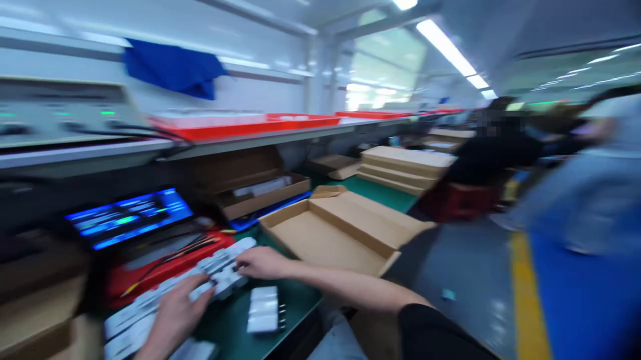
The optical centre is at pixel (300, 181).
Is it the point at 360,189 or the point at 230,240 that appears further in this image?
the point at 360,189

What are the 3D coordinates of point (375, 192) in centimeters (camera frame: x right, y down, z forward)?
(43.9, 8.6, 93.1)

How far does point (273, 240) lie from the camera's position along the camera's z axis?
55.9 cm

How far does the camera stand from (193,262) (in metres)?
0.49

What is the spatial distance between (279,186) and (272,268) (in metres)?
0.58

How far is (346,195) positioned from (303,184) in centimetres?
24.9

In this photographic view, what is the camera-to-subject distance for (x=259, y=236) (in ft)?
1.97

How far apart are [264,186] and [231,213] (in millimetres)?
280

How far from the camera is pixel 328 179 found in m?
1.07

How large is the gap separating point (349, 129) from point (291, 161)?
44.9cm

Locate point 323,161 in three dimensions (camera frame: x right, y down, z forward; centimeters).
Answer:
(17.9, -20.1, 123.0)

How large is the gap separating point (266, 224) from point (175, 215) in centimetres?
30.9

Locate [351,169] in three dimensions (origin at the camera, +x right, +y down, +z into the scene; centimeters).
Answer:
(35.8, -10.7, 111.5)

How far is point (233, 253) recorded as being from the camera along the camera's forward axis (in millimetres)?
511

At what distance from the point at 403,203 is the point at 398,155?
34.0cm

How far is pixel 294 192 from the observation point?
75.8 centimetres

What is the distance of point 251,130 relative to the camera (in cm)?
46.0

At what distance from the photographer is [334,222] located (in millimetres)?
590

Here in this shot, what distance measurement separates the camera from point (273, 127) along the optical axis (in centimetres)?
50.3
